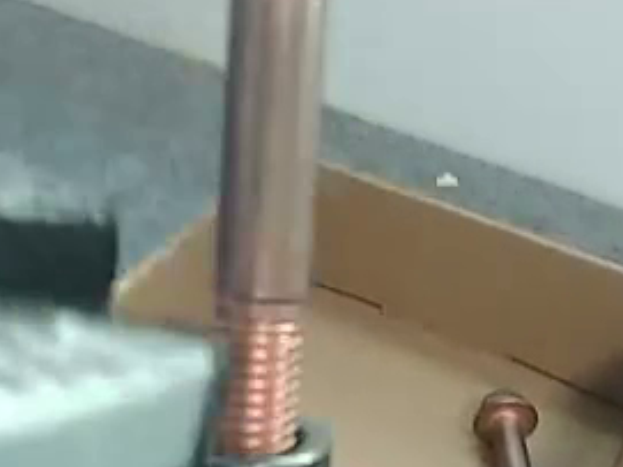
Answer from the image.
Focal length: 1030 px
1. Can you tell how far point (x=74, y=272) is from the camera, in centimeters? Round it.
11 cm
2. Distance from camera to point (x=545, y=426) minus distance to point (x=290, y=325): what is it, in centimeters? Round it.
25 cm
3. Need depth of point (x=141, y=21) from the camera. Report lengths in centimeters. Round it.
58 cm
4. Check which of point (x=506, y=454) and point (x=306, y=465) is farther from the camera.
point (x=506, y=454)
